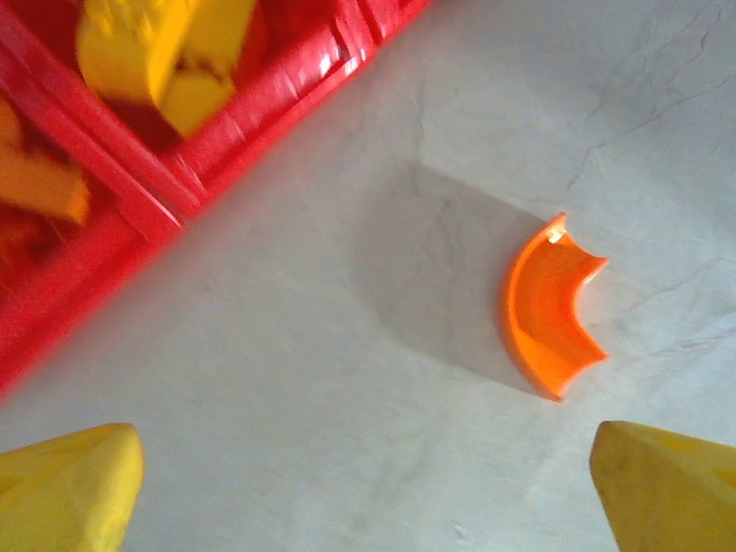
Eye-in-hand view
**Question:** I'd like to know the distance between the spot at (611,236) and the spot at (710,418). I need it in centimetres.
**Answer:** I'd say 10.1 centimetres.

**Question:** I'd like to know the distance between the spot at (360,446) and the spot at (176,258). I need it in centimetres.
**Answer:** I'd say 13.0 centimetres.

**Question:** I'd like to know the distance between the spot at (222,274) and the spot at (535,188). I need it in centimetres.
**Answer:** I'd say 16.7 centimetres.

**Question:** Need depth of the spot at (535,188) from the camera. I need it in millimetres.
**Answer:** The spot at (535,188) sits about 236 millimetres away.

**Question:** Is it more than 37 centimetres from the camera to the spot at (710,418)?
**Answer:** no

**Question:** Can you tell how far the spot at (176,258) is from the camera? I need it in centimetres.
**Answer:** 22.7 centimetres, roughly.

